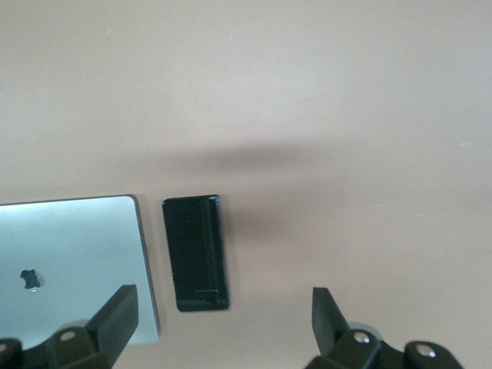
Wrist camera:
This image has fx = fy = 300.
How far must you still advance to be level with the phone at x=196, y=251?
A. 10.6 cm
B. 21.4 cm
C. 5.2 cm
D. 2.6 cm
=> B
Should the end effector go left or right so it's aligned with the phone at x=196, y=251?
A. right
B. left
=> B
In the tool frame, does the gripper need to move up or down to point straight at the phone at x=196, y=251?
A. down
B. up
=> A
